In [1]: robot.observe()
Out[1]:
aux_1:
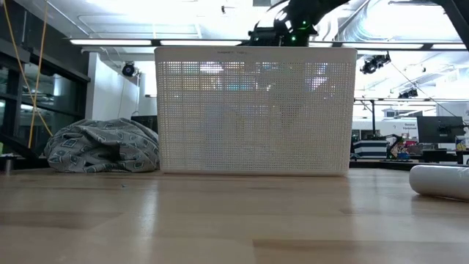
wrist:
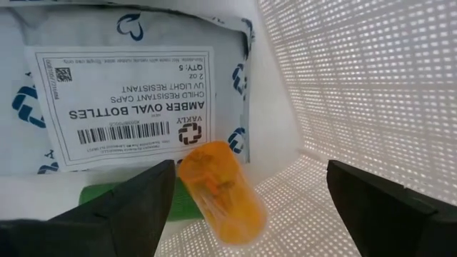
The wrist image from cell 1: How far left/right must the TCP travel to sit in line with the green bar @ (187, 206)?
left 4.6 centimeters
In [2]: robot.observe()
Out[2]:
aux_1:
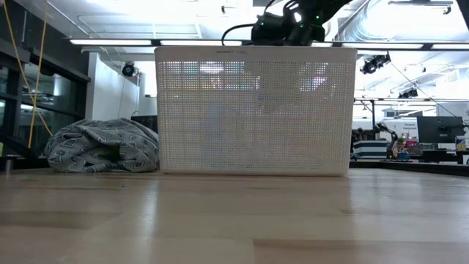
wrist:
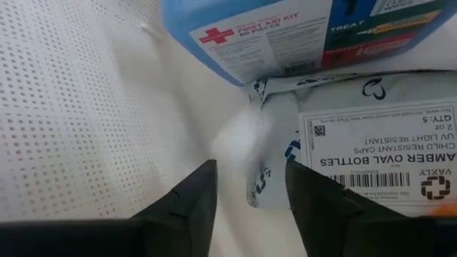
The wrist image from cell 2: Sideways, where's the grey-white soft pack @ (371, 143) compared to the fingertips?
right 8.4 centimeters
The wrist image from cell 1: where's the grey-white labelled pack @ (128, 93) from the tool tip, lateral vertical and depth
left 7.4 centimeters, up 2.7 centimeters and forward 4.3 centimeters
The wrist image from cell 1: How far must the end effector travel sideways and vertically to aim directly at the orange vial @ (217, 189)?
left 2.1 centimeters and down 3.8 centimeters
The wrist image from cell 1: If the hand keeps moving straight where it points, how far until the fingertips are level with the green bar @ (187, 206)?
5.0 centimeters
